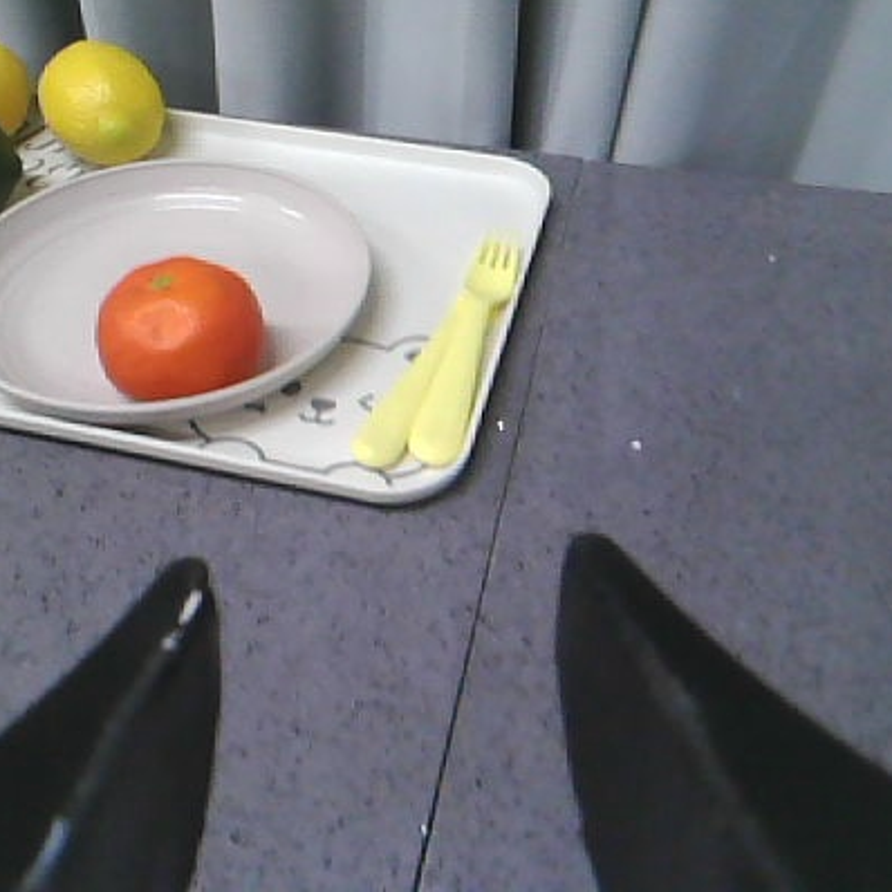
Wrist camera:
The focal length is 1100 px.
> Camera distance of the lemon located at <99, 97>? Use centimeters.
60 cm
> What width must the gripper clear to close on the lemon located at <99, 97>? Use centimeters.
7 cm
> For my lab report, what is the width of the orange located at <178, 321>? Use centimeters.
7 cm
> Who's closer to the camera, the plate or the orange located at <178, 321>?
The orange
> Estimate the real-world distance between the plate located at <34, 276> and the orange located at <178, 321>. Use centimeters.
15 cm
